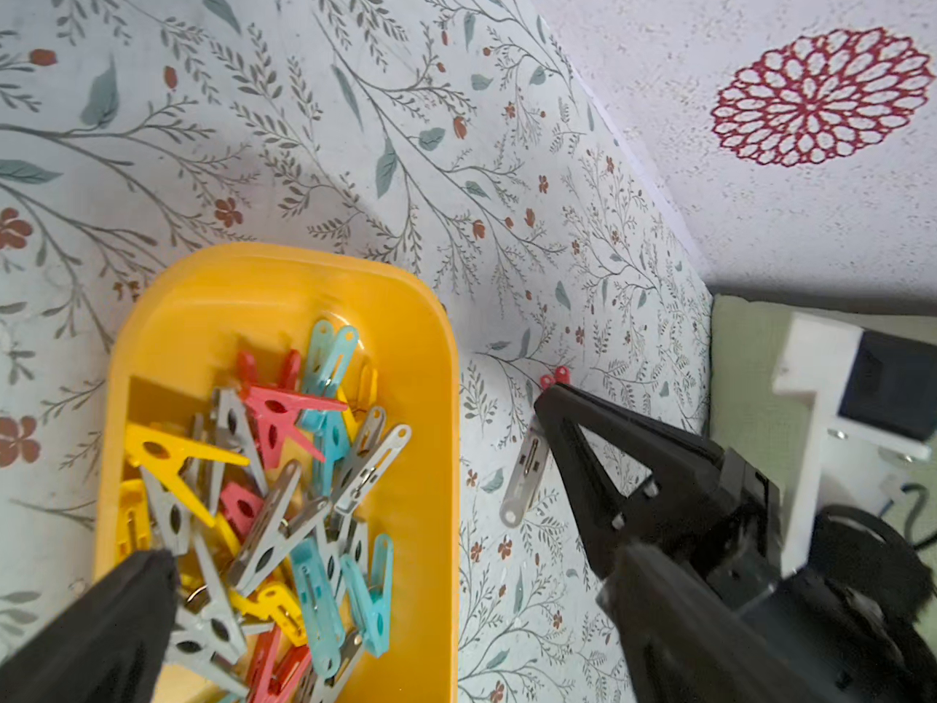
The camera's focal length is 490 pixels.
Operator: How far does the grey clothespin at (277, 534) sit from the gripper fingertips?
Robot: around 156 millimetres
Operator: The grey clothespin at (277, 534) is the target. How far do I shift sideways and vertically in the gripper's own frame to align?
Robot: left: 60 millimetres, then down: 107 millimetres
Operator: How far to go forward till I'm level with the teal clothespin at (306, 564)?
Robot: around 99 millimetres
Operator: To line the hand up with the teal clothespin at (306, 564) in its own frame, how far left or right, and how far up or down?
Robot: left: 49 millimetres, then down: 132 millimetres
